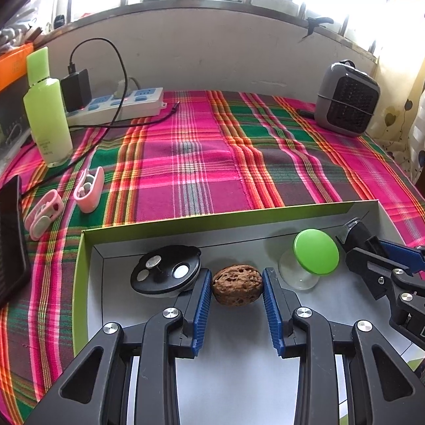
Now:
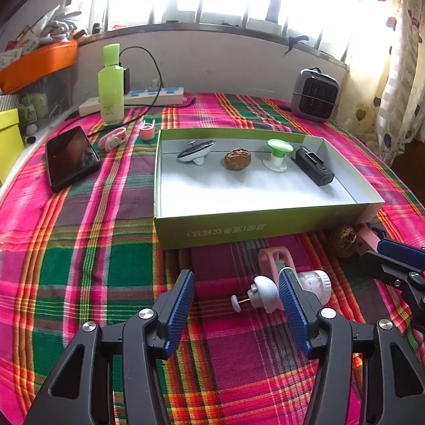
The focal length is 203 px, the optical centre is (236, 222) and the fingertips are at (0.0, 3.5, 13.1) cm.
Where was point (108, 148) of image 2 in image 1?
[35, 237]
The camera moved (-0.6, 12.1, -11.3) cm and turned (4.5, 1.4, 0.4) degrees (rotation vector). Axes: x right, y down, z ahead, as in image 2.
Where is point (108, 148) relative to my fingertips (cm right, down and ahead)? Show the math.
Same point in image 1: (35, 237)
Lens distortion: too large to triangulate
Depth by eye ≈ 21.8 cm
Right of the camera ≈ -17.0 cm
Down from the camera ≈ -9.8 cm
From the fingertips = (right, down, depth) - fingertips = (-17.0, -9.8, 21.8) - (0.0, 3.5, 13.1) = (-17.0, -13.3, 8.7) cm
Between the fingers? no
